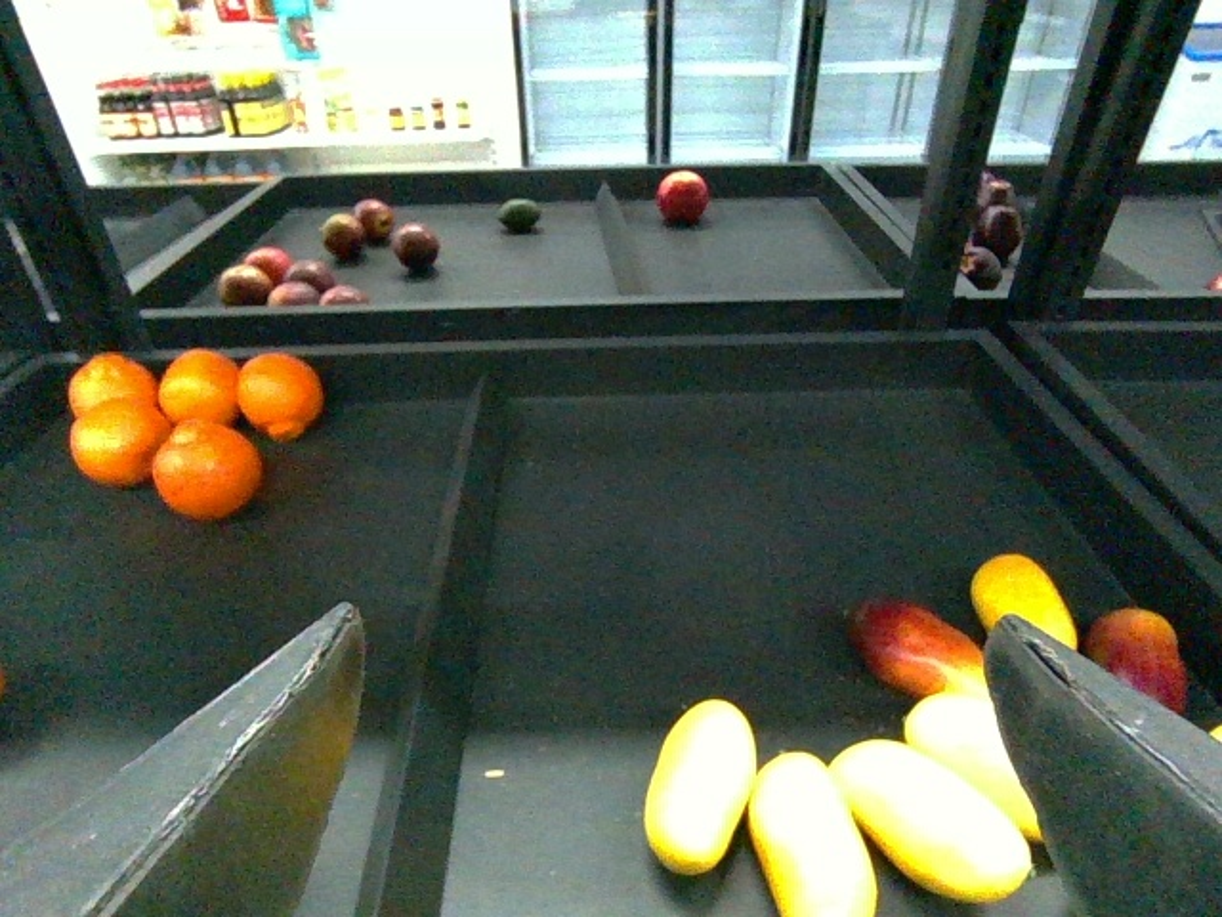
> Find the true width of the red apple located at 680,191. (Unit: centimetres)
10.6 centimetres
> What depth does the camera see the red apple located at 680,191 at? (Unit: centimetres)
149.1 centimetres
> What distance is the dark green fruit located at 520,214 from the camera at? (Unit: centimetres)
149.1 centimetres
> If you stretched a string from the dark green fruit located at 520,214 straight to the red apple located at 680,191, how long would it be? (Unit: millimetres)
318 millimetres
